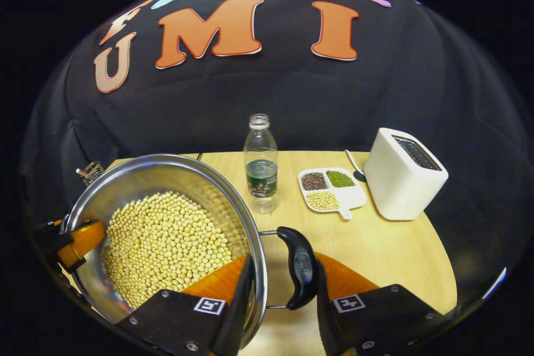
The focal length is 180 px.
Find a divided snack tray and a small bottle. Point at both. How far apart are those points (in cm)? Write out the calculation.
Divided snack tray: at (349, 195), depth: about 38.8 cm
Small bottle: at (259, 145), depth: about 26.7 cm
Offset in the image plane: about 22.4 cm
Depth offset = 38.8 - 26.7 = 12.1 cm
Straight-line distance = sqrt(offset in the image plane^2 + depth offset^2) = sqrt(22.4^2 + 12.1^2) = 25.5 cm
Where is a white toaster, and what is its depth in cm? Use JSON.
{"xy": [405, 173], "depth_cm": 26.0}
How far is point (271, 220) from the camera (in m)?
0.349
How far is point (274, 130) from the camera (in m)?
0.588
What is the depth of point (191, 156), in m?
0.540
